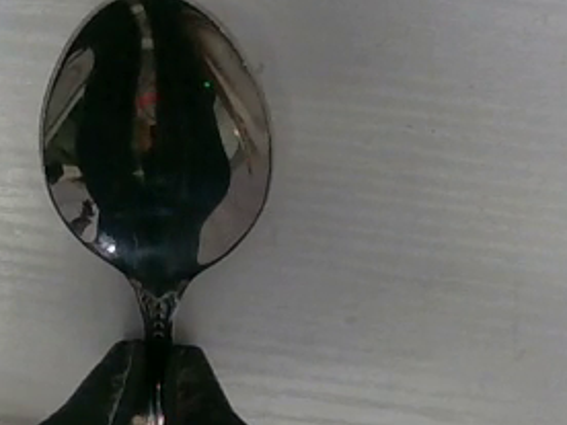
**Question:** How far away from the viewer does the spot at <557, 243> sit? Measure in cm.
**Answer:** approx. 14.4 centimetres

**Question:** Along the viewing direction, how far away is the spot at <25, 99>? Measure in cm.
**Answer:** approx. 12.1 centimetres

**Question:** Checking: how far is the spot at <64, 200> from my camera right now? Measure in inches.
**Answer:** approx. 4.8 inches

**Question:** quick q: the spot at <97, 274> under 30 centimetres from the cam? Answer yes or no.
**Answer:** yes

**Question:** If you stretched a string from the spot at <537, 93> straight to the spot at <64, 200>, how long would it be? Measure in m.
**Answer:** approx. 0.075 metres

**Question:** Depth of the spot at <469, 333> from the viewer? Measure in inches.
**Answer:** approx. 5.9 inches

